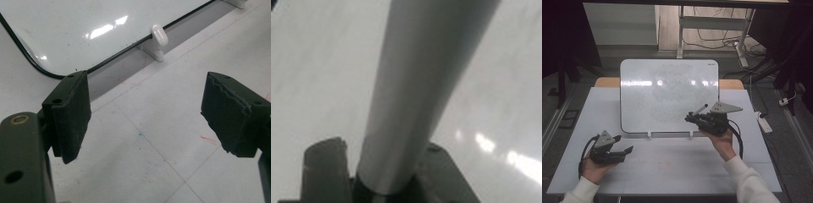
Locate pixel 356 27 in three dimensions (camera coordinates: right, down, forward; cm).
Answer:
(-3.3, -4.7, 29.4)

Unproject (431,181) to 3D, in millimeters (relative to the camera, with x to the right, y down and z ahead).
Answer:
(4, 15, 84)

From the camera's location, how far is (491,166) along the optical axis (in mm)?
208

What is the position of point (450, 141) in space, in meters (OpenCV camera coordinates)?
(0.020, 0.020, 0.224)

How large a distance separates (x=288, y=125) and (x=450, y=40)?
0.833ft

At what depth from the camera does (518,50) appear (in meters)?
0.226

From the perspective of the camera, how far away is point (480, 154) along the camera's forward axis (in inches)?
8.38

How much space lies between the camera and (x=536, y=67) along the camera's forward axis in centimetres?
21.8

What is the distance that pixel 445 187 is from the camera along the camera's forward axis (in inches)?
3.24

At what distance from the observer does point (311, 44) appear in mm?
313

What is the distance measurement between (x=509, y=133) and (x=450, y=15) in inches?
6.61

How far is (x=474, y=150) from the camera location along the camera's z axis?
0.707ft

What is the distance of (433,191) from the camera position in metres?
0.080

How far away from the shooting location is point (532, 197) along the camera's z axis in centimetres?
19.3
